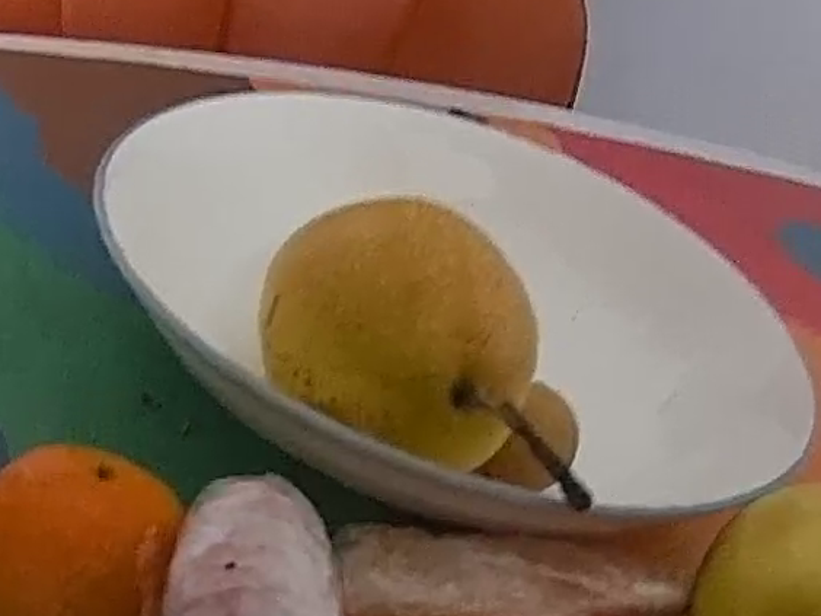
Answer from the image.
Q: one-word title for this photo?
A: Fruit
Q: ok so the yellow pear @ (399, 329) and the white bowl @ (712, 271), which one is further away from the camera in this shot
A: the white bowl
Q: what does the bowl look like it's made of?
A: It looks like smooth glazed ceramic, though it could be plastic.
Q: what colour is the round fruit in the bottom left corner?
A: It's orange.
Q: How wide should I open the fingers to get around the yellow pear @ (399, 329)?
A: 5.9 cm
